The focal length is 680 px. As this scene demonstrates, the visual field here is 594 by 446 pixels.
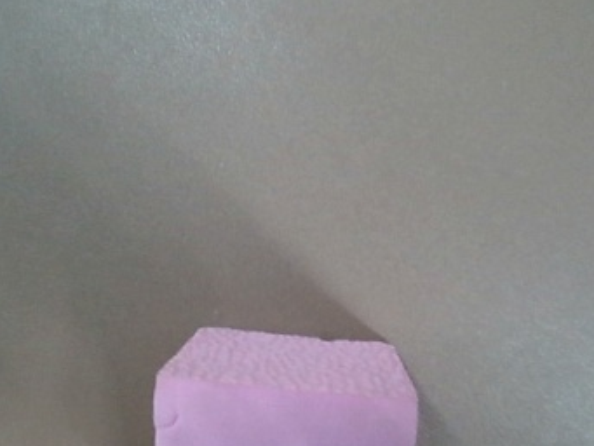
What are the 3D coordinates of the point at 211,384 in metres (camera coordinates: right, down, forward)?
(-0.019, 0.036, 0.146)

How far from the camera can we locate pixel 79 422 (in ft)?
0.68

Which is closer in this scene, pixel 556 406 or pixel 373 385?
pixel 373 385

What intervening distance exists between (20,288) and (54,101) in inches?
2.31

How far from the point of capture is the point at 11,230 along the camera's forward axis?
208 mm

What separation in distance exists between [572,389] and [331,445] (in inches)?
3.74

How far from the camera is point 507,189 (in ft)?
0.67

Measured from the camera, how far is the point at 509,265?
20.3 cm

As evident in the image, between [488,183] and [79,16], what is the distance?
132 mm

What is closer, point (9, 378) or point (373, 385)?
point (373, 385)

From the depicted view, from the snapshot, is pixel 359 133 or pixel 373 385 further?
pixel 359 133

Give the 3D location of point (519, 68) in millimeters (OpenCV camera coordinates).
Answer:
(65, -45, 202)

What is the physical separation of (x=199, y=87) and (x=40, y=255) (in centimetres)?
7.1

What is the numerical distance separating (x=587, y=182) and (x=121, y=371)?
153mm

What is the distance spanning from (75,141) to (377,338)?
11.0 cm

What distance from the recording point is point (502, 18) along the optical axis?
20.2 cm

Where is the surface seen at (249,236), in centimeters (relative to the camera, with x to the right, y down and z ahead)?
(-1.4, 0.4, 20.6)

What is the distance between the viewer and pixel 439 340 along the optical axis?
0.669 feet

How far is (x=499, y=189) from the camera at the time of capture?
0.20 metres

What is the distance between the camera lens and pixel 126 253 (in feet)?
0.68

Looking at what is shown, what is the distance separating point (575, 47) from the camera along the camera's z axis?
0.661 ft
